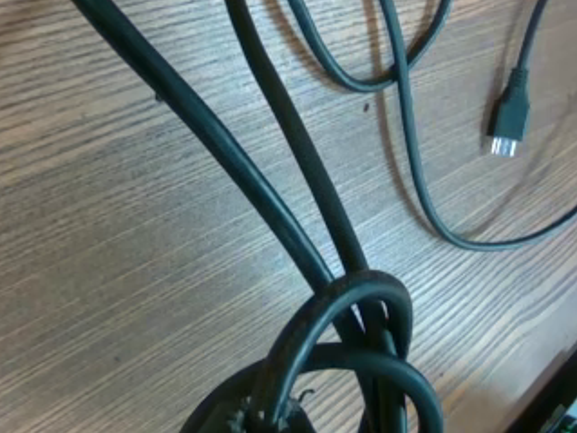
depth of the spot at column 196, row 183 approximately 21.8 cm
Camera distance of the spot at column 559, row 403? approximately 51.8 cm
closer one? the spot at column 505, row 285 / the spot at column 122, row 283 the spot at column 122, row 283
